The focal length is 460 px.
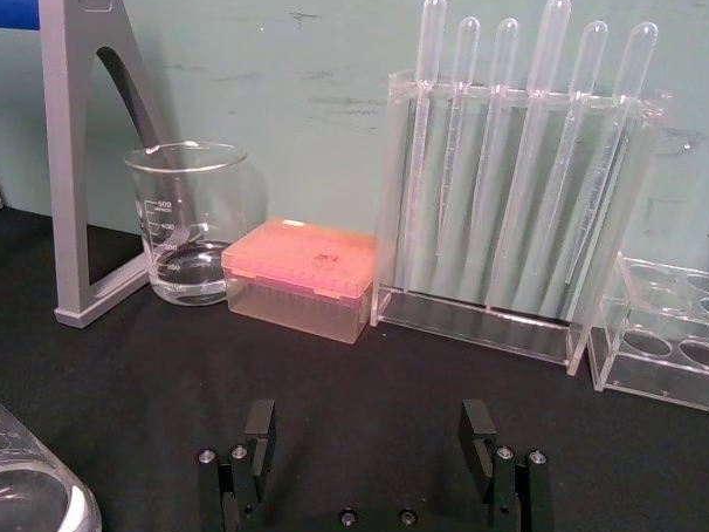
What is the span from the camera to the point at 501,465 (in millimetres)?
134

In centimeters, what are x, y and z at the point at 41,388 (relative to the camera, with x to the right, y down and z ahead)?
(-20.2, 7.9, 29.1)

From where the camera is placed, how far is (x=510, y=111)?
331 millimetres

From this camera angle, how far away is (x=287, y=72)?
376 mm

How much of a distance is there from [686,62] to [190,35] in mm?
369

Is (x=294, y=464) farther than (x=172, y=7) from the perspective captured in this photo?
No

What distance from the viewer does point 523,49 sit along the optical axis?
1.033 feet

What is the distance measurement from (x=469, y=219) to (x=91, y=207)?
417mm

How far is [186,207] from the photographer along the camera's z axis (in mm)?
344

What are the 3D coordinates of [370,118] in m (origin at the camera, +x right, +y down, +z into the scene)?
(0.013, -0.118, 0.371)

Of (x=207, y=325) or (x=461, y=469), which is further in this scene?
(x=207, y=325)

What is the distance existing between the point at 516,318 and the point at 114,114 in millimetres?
425

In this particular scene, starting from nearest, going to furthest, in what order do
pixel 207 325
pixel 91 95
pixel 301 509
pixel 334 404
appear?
pixel 301 509 → pixel 334 404 → pixel 207 325 → pixel 91 95

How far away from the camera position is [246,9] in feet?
1.194

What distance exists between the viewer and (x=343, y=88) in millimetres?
367

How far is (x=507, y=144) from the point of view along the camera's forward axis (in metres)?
0.343

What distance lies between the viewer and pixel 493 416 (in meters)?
0.290

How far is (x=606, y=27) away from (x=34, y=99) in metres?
0.529

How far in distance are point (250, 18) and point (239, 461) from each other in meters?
0.349

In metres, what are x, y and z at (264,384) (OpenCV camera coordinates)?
(-0.060, 0.079, 0.306)

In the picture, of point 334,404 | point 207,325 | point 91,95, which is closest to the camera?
point 334,404

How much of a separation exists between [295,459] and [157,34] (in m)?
0.369
